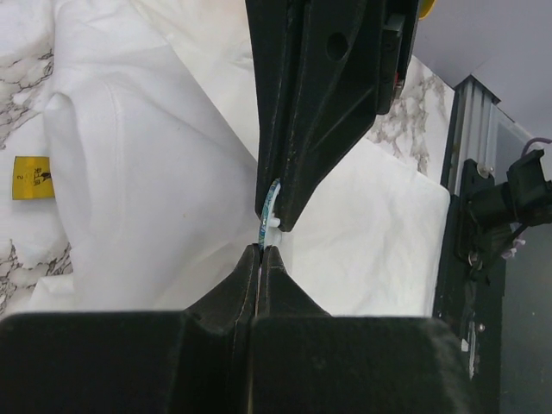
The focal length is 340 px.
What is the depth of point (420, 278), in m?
0.45
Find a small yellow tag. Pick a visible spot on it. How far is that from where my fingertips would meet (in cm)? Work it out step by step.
Where the fingertips would meet: pixel (263, 253), depth ≈ 14.9 cm
Small yellow tag: pixel (34, 177), depth ≈ 27.5 cm
Forward = object depth - fingertip depth = 27.5 - 14.9 = 12.6 cm
Right of the fingertips ≈ -19.4 cm
Down from the fingertips ≈ -4.7 cm
Distance = √(forward² + right² + down²) = √(12.6² + (-19.4)² + (-4.7)²) = 23.6 cm
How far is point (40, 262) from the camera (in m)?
0.27
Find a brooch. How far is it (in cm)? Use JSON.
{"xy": [268, 211], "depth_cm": 15.0}
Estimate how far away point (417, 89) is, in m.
0.60
